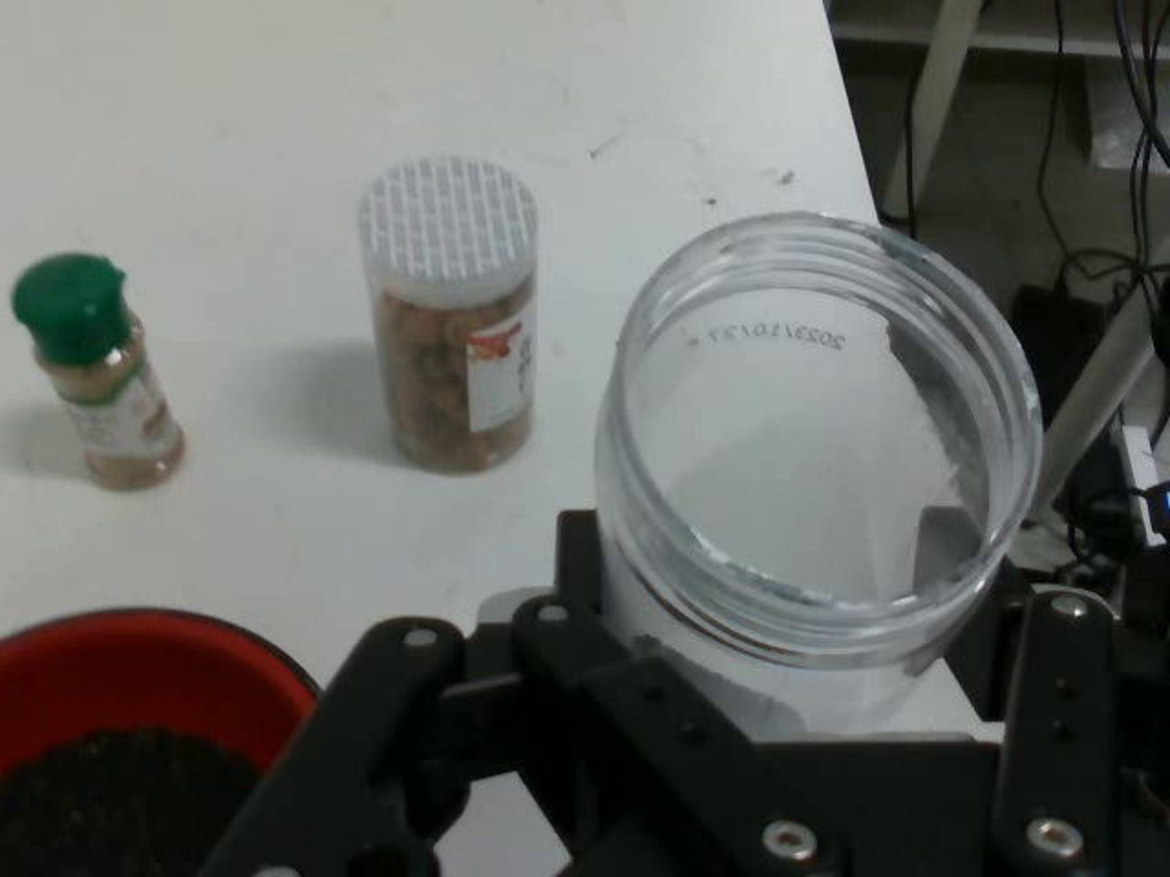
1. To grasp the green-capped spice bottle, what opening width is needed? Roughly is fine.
3 centimeters
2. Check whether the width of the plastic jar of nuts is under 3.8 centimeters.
Nope
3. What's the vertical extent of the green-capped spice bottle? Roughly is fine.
10 centimeters
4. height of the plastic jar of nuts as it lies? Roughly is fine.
12 centimeters
